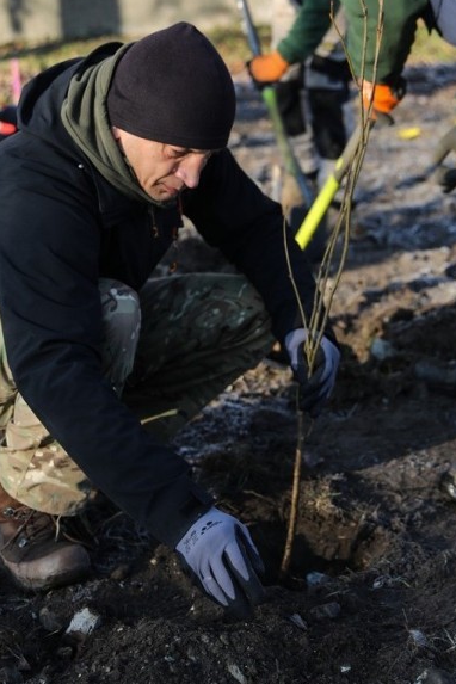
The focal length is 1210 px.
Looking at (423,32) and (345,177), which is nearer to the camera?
(345,177)

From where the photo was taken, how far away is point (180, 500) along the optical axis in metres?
2.41

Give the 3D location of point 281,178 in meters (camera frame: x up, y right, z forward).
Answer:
(0.83, 0.27, 6.08)

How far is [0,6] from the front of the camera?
48.8 ft

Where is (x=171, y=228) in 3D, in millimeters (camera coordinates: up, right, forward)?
(284, -142, 3001)

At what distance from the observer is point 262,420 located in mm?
3816

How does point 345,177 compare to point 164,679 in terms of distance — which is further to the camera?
point 345,177

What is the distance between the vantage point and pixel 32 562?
2.89 m

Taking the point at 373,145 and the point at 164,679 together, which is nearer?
the point at 164,679

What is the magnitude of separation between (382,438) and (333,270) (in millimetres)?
1586

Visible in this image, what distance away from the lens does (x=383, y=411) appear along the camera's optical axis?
3.88m

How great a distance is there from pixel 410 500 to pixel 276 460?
43cm

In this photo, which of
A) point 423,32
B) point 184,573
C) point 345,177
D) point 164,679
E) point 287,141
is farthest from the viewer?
point 423,32

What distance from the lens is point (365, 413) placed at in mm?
3878

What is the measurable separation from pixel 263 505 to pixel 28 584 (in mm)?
711

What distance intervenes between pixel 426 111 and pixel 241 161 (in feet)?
8.59

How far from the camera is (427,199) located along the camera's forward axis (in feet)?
21.1

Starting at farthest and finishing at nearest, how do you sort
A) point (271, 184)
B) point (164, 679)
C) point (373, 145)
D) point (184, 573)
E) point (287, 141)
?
point (373, 145)
point (271, 184)
point (287, 141)
point (184, 573)
point (164, 679)

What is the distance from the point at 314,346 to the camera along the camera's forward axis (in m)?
2.91

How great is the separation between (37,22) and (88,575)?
514 inches

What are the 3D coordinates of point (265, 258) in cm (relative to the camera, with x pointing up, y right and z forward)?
(22, 10, 322)

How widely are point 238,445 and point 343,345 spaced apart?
0.77 m

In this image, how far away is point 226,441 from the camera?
371cm
